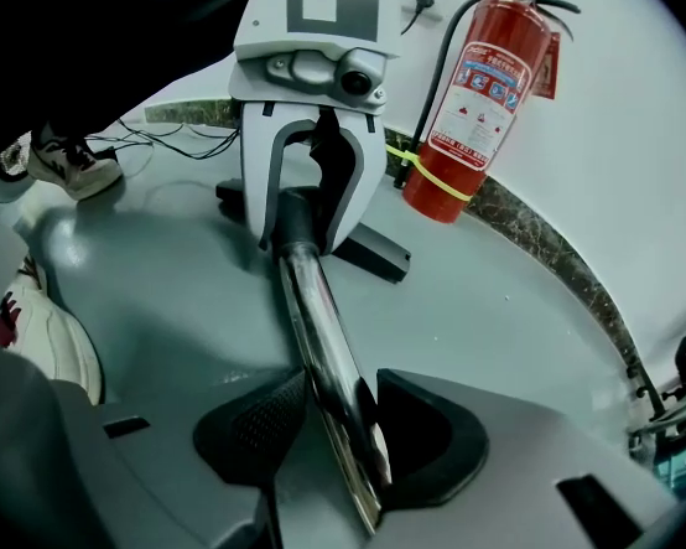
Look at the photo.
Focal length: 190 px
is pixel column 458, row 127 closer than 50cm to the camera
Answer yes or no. Yes.
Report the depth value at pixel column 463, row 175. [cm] Roughly 26.8cm.
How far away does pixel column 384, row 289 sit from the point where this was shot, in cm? The camera is 20.2cm from pixel column 384, row 289.
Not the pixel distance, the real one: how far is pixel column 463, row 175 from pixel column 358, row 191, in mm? It comes to 257mm.
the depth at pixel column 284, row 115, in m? Estimated at 0.094m.
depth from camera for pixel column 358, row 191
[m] Approximately 0.136m.
